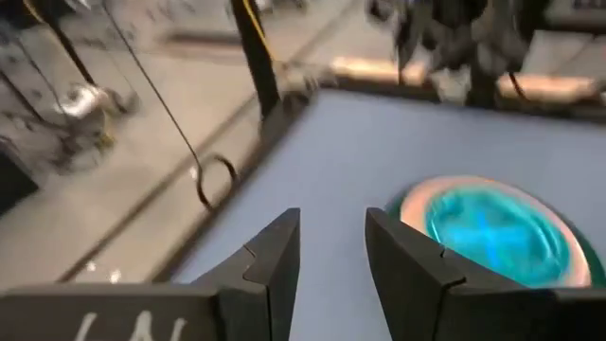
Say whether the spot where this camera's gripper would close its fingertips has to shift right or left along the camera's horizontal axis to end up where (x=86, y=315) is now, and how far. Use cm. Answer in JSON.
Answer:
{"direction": "left", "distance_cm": 3.6}

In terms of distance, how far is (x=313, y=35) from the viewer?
3.451 metres

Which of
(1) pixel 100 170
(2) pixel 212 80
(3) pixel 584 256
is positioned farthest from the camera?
(2) pixel 212 80

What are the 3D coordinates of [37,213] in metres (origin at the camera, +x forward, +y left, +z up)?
(1.859, 1.643, -0.244)

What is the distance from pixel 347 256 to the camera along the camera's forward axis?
442 millimetres

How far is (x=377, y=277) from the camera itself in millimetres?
95

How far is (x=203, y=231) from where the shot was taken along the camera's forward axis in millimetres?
493

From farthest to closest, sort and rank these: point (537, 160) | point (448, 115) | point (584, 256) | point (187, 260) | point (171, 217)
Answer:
point (171, 217) → point (448, 115) → point (537, 160) → point (187, 260) → point (584, 256)

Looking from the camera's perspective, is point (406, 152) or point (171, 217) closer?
point (406, 152)

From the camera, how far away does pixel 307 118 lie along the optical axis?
706 mm

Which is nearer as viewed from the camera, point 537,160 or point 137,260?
point 537,160

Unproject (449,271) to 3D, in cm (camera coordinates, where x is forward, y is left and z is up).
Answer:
(6.3, -3.0, -2.0)

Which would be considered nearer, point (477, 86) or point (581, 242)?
point (581, 242)

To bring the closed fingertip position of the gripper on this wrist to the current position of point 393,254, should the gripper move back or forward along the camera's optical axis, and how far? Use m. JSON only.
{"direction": "back", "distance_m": 0.028}

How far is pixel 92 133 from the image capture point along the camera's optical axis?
7.727ft

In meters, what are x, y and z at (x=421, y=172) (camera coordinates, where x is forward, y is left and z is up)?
(0.545, -0.207, 0.002)

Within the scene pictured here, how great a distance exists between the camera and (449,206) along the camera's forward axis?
413mm

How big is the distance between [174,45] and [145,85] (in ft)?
3.027

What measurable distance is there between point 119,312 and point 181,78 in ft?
10.805

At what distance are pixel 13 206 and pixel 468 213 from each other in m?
2.569

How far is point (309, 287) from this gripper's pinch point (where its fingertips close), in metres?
0.332

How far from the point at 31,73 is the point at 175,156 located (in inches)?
97.56

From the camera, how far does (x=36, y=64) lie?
11.022 feet

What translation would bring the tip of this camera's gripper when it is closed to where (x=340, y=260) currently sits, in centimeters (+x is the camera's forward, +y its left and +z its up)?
(32.7, -3.9, -10.5)

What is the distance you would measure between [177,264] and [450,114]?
1.995 feet

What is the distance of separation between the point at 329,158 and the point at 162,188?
1.589 metres

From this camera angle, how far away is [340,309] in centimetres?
38.8
